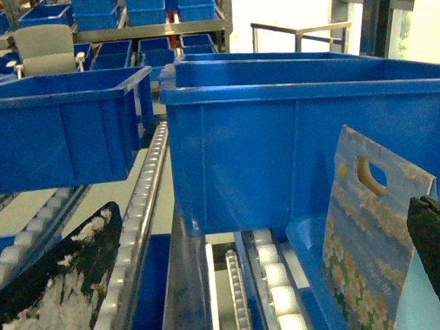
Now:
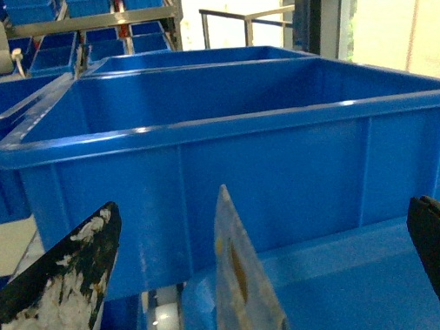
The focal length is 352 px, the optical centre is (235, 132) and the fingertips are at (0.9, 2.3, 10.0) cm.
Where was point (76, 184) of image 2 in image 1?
[213, 125]
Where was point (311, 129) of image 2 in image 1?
[404, 99]
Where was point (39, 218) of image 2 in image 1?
[181, 152]
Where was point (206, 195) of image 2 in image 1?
[311, 148]
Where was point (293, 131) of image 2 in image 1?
[389, 98]
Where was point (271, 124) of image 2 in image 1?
[373, 89]
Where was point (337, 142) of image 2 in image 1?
[424, 114]
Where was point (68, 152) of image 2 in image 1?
[215, 96]
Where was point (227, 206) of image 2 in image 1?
[354, 136]
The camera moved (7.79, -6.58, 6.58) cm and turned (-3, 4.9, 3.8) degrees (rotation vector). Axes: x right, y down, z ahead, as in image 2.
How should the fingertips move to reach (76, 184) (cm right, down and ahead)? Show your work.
Same point in image 1: (213, 125)
Lens distortion: small
Corrected for the turn = (213, 125) rotated by (3, -4.9, -3.8) degrees = (181, 109)
Parallax in x = 181 − 76 = 105 px
Pixels from centre = 181 − 235 = -54 px
Depth = (focal length × move right − pixels from centre × move ahead) ÷ parallax = (352 × 7.79 − (-54) × 6.58) ÷ 105 = (2742.08 − (-355.32)) ÷ 105 = 3097.4 ÷ 105 = 29.5 cm
Right of the camera = (x − centre x) × depth ÷ focal length = (76 − 235) × 29.5 ÷ 352 = -13.3 cm
Down from the camera = (y − centre y) × depth ÷ focal length = (184 − 132) × 29.5 ÷ 352 = 4.4 cm
From the fingertips = (right, down, depth) − fingertips = (-13.3, 4.4, 29.5) − (0.9, 2.3, 10.0) = (-14.2, 2.1, 19.5) cm
Between the fingers? no
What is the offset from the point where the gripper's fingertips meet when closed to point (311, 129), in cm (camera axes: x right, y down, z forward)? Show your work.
Same point in image 1: (404, 99)
Lens distortion: small
Corrected for the turn = (404, 99) rotated by (3, -4.9, -3.8) degrees = (366, 72)
Parallax in y = 72 − 129 = -57 px
Pixels from centre = 72 − 132 = -60 px
Depth = (focal length × move down − pixels from centre × move ahead) ÷ parallax = (352 × (-6.58) − (-60) × 6.58) ÷ (-57) = (-2316.16 − (-394.8)) ÷ (-57) = -1921.36 ÷ (-57) = 33.7 cm
Right of the camera = (x − centre x) × depth ÷ focal length = (311 − 235) × 33.7 ÷ 352 = 7.3 cm
Down from the camera = (y − centre y) × depth ÷ focal length = (129 − 132) × 33.7 ÷ 352 = -0.3 cm
From the fingertips = (right, down, depth) − fingertips = (7.3, -0.3, 33.7) − (0.9, 2.3, 10.0) = (6.4, -2.6, 23.7) cm
Between the fingers? no
